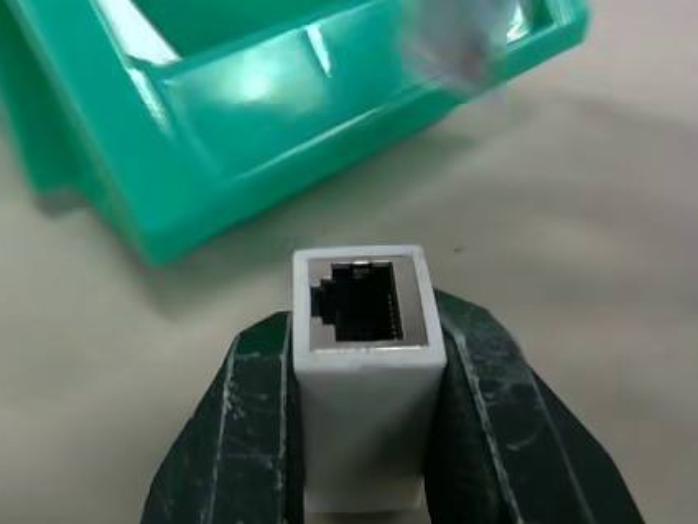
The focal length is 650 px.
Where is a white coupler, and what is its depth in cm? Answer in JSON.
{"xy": [364, 361], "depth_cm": 7.5}
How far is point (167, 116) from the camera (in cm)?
11.4
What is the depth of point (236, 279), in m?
0.137
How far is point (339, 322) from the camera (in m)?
0.090
